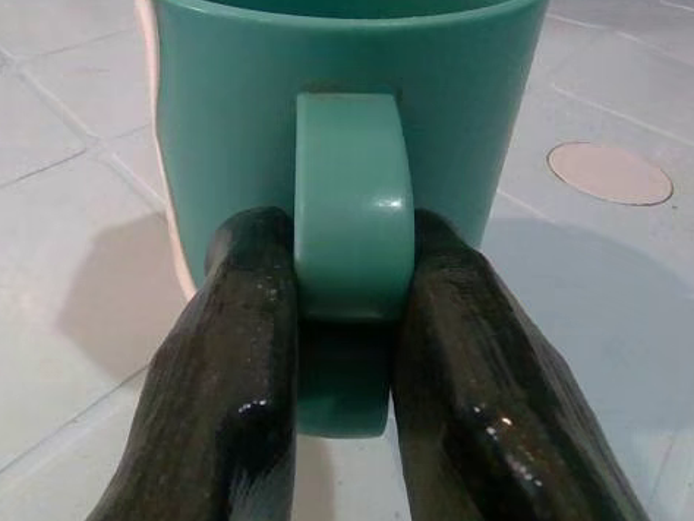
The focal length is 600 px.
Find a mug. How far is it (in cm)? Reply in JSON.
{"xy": [340, 65], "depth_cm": 8.7}
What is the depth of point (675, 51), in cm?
37.7
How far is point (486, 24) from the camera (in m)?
0.092
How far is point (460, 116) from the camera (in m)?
0.100
